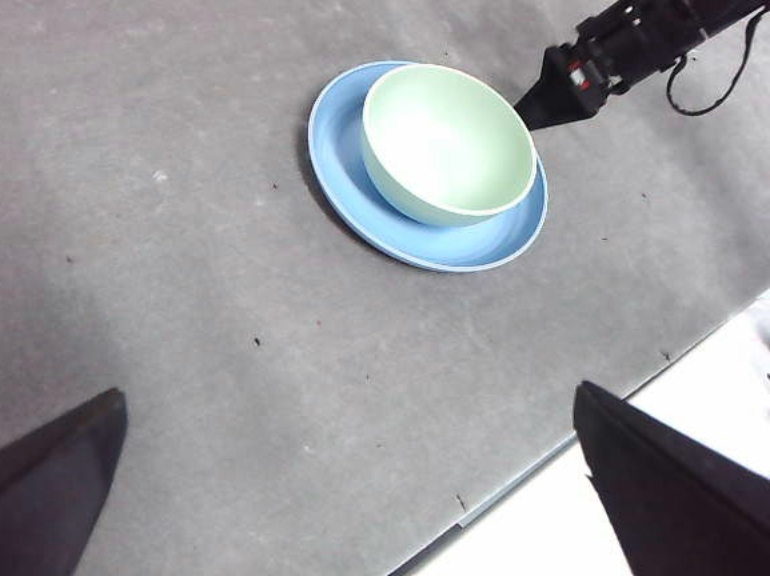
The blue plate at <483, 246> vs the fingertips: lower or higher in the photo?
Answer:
Higher
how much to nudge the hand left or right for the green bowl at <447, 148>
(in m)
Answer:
Right: 0.080 m
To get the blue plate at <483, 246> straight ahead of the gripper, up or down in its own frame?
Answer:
Down
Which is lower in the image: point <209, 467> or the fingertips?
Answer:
Point <209, 467>
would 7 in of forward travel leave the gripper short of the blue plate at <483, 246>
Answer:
Yes
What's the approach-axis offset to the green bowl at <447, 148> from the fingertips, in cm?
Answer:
41.2 cm
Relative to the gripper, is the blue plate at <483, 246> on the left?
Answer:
No
